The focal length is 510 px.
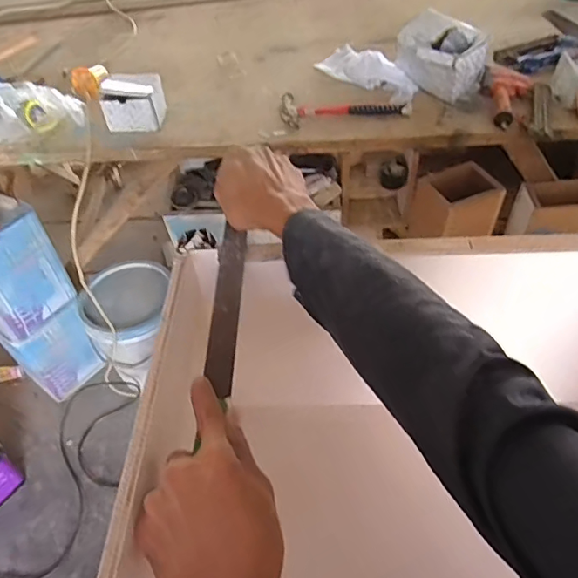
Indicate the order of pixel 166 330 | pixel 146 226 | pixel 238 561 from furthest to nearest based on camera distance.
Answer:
pixel 146 226
pixel 166 330
pixel 238 561

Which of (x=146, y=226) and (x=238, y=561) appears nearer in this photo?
(x=238, y=561)

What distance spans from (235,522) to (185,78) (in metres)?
1.37

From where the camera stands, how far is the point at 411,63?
129.0 centimetres

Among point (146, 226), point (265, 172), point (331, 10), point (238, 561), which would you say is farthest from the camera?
point (146, 226)

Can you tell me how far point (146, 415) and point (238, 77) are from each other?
1246 millimetres

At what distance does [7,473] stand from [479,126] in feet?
5.19

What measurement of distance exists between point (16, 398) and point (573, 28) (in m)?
2.10

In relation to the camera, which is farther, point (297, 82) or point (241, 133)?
point (297, 82)

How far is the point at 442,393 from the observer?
1.020 feet

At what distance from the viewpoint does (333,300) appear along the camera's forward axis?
39.3 cm

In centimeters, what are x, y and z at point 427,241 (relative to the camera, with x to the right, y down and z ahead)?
(13.3, -4.5, 48.8)

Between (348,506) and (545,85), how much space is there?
1.12 meters

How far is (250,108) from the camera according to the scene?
1291mm

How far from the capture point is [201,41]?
157.0 centimetres

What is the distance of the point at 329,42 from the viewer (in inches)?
60.17

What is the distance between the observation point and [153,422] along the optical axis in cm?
37.2

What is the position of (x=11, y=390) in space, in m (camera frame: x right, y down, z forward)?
(-0.950, 0.347, 1.727)

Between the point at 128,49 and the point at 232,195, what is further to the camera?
the point at 128,49

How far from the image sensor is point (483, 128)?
120.3 cm

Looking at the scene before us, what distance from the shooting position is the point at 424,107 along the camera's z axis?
1274 mm

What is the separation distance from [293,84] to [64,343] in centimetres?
103.1

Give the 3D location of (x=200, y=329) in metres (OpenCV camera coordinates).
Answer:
(-0.081, 0.037, 0.459)
